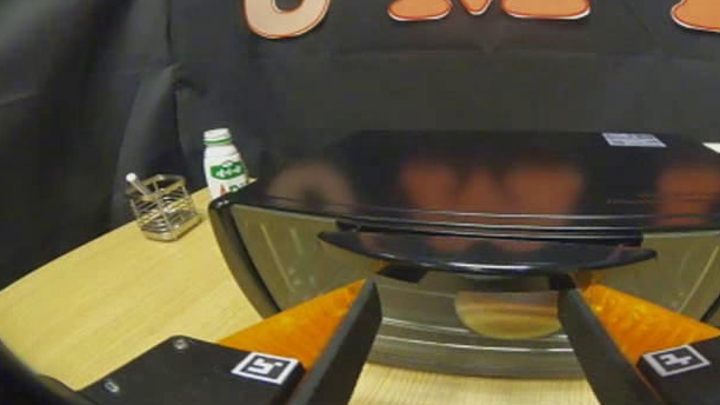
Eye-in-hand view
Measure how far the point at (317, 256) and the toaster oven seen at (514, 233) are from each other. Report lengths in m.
0.108 metres
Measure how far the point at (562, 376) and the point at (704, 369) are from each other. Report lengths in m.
0.189 metres
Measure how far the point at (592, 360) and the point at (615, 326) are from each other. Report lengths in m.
0.016 metres
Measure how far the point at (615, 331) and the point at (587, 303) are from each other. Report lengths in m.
0.024 metres
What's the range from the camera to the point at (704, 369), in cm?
5.4 centimetres
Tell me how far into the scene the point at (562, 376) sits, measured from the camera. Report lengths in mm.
211 millimetres
